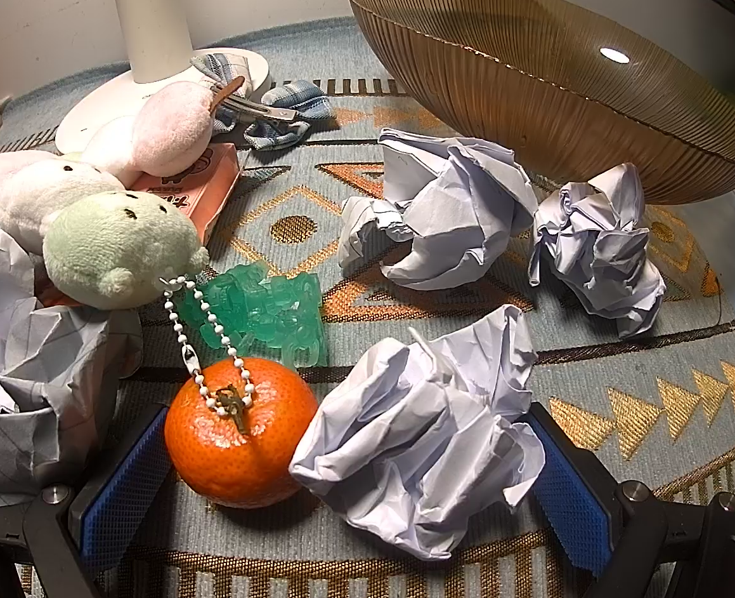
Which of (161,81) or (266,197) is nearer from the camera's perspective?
(266,197)

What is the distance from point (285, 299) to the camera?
12.7 cm

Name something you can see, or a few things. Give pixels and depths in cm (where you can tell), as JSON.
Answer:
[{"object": "round orange mandarin", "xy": [237, 437], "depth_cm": 8.4}, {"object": "ribbed amber glass bowl", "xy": [548, 100]}]

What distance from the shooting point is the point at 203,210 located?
0.142 meters

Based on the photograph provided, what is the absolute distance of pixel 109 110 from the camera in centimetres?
19.9

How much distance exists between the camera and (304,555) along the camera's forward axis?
0.088 m

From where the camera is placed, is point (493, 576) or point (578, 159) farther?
point (578, 159)

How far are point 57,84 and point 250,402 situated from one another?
0.421m

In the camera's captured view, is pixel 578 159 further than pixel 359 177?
No

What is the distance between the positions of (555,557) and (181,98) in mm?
210

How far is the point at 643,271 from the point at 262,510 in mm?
148

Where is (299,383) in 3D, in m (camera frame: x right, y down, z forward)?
(-0.017, 0.022, 0.097)

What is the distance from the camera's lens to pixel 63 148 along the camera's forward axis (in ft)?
0.573

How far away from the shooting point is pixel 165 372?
0.116 meters

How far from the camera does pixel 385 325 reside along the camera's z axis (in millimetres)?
131

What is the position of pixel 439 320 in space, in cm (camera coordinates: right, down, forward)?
(2.5, 0.8, 13.2)

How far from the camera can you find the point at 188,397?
3.55 inches
